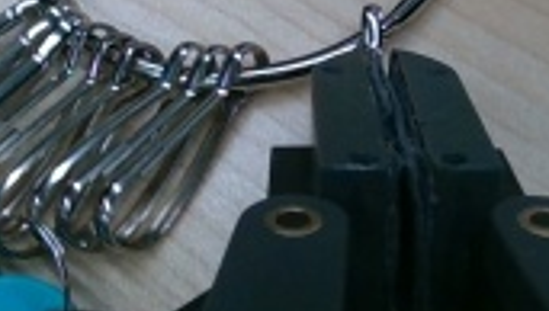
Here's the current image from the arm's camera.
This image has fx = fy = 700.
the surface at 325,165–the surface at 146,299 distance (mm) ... 47
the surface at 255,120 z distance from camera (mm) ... 120
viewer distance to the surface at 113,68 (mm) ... 123
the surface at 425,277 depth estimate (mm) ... 80
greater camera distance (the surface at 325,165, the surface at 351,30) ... surface at 351,30
